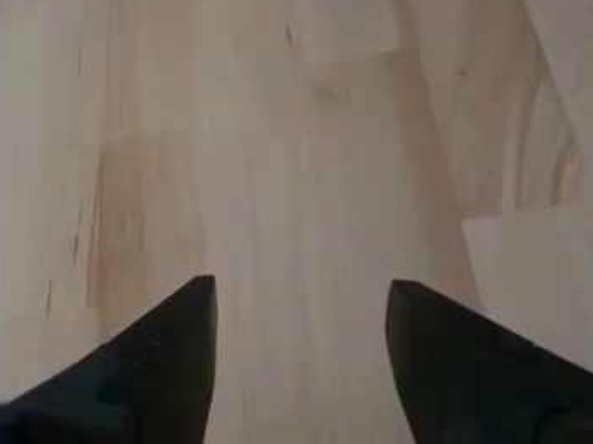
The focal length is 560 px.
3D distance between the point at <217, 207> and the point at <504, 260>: 0.105 m
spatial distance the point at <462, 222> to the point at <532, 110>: 0.053 m
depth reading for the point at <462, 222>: 0.199 m
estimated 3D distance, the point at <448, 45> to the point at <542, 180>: 0.068 m
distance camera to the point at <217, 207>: 0.215 m
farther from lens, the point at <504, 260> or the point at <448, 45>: the point at <448, 45>
